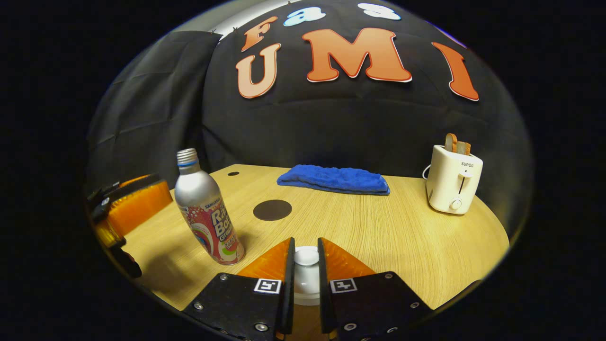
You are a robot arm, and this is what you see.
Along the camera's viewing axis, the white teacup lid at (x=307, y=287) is 8.1 centimeters out.
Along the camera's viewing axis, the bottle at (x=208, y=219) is 14.0 centimeters out.
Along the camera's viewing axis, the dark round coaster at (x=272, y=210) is 34.1 centimeters out.
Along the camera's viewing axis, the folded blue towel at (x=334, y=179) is 44.1 centimeters out.
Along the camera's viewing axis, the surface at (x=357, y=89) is 39.8 centimeters out.
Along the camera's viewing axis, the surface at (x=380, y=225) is 25.9 centimeters out.
